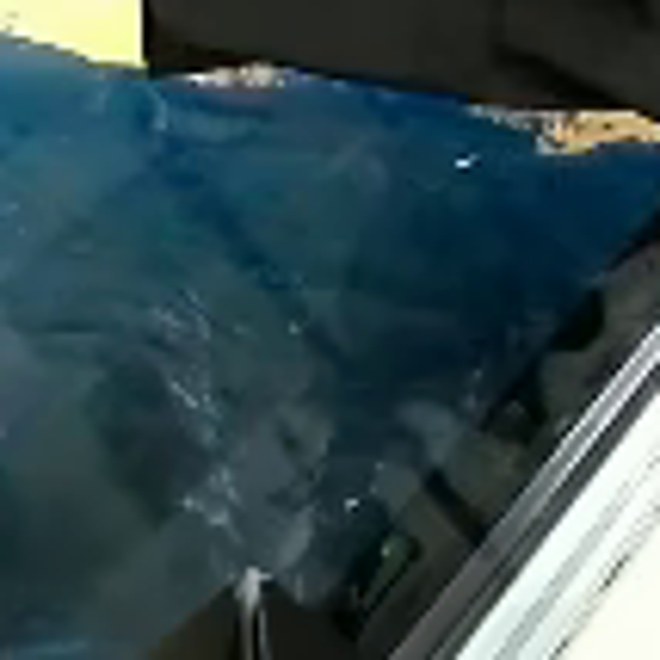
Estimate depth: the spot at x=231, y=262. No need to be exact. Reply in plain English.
The distance from the camera to the spot at x=231, y=262 is 0.65 metres.
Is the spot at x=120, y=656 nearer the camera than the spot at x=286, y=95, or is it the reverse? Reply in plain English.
In the depth comparison of the spot at x=120, y=656 and the spot at x=286, y=95, the closer one is the spot at x=120, y=656.
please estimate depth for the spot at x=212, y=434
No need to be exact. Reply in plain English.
The distance from the camera to the spot at x=212, y=434 is 0.62 metres.
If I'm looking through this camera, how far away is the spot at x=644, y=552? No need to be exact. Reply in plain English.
The spot at x=644, y=552 is at a depth of 0.73 metres.
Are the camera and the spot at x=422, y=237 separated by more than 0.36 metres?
Yes
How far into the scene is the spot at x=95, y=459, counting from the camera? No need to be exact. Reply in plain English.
The photo places the spot at x=95, y=459 at a depth of 0.59 metres.
